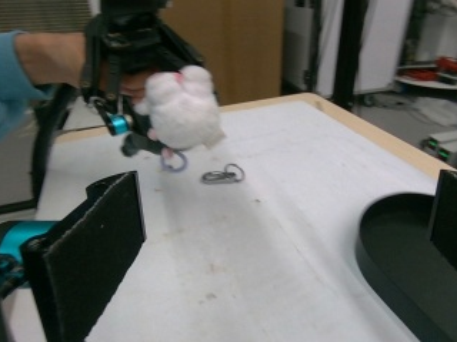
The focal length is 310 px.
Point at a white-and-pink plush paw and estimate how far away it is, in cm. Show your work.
Position in the image: (180, 106)
Opposite edges: (169, 73), (186, 148)
Size in the image = √((186 - 169)² + (148 - 73)²) = 77 px
Actual size ≈ 5.1 cm
Distance from the camera = focal length × actual size / size in the image = 310 × 5.1 / 77 = 20.5 cm
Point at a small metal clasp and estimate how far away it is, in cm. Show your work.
Position in the image: (216, 177)
Opposite edges: (203, 173), (244, 173)
Size in the image = 244 - 203 = 41 px
Actual size ≈ 5.9 cm
Distance from the camera = focal length × actual size / size in the image = 310 × 5.9 / 41 = 44.6 cm
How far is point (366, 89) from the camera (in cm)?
245.5
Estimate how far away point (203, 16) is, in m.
1.770
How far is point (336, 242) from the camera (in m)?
0.332
